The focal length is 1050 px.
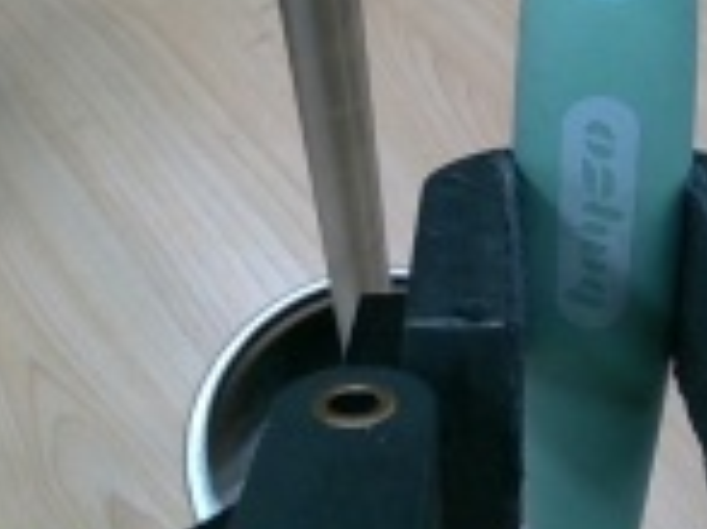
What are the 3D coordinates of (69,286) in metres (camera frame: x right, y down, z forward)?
(-0.117, 0.008, 0.461)

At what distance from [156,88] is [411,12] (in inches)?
5.29

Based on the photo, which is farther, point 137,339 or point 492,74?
point 492,74

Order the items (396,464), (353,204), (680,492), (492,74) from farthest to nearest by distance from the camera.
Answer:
1. (492,74)
2. (680,492)
3. (353,204)
4. (396,464)

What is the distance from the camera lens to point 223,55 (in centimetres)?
53.4

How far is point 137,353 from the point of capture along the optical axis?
1.439ft

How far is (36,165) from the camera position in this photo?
503mm

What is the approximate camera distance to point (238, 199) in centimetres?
47.9

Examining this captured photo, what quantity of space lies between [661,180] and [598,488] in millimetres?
46

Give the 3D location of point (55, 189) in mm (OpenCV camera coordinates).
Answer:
(-132, -35, 495)

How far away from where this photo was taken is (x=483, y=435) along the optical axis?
7.7cm

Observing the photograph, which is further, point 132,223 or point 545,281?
point 132,223

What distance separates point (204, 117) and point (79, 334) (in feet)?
0.40

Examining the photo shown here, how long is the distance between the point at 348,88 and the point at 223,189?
24.1 centimetres

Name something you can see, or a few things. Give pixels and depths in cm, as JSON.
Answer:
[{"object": "handle", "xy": [589, 228], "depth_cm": 9.8}]

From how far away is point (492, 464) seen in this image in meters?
0.08

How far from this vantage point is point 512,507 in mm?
79

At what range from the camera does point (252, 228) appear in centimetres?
46.8
